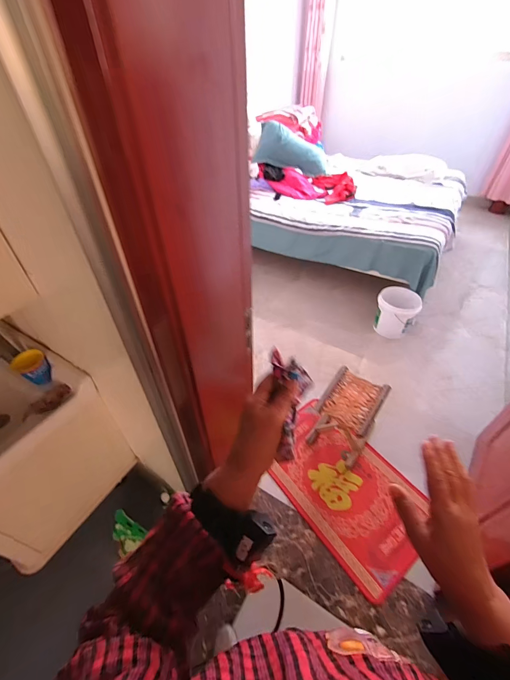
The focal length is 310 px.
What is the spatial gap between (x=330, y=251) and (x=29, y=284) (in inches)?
74.23

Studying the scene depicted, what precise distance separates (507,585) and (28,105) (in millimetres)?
1493

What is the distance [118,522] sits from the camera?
1048mm

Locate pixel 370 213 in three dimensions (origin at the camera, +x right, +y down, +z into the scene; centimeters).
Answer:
(75.7, -83.4, 201.8)

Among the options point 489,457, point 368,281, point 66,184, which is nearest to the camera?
point 66,184

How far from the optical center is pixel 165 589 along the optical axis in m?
0.30

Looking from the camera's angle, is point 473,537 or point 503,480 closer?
point 473,537

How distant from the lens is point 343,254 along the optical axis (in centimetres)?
213.8

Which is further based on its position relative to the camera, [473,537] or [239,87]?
[239,87]

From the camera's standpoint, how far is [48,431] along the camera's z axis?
0.83 metres

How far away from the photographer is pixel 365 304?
6.619 ft

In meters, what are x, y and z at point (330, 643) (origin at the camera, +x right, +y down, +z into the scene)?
(0.067, 0.269, 0.272)

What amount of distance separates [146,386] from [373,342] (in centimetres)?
160.8

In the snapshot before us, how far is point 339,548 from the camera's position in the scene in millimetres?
1176

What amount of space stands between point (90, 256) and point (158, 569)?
15.88 inches

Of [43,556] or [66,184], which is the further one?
[43,556]

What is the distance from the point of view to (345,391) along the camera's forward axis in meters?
1.33

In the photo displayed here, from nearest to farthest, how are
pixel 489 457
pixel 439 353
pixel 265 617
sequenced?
1. pixel 265 617
2. pixel 489 457
3. pixel 439 353

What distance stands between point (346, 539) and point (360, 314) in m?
1.30

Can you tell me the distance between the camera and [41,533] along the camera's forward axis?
0.91 m

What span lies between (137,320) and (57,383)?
1.791 feet

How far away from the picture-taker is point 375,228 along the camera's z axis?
1972 millimetres

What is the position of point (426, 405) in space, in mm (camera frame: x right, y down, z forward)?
(943, 361, 1693)
